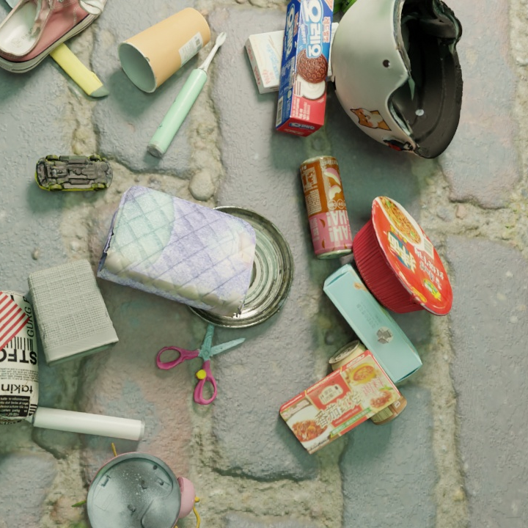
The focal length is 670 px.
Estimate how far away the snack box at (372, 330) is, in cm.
96.9
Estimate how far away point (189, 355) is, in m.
0.924
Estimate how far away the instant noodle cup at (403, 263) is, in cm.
97.3
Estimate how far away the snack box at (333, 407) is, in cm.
93.3
